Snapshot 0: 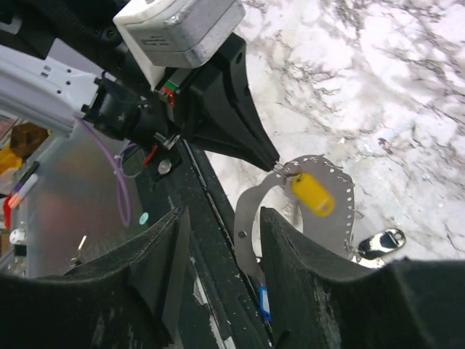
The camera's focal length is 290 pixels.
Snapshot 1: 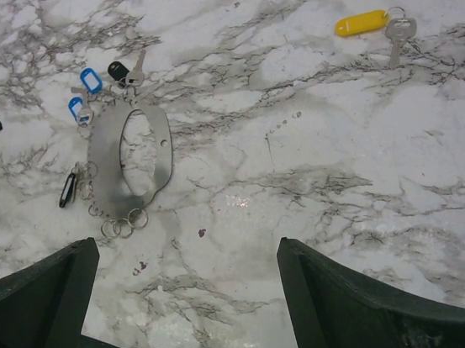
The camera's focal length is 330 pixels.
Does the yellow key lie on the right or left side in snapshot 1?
Right.
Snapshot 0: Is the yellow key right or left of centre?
Right.
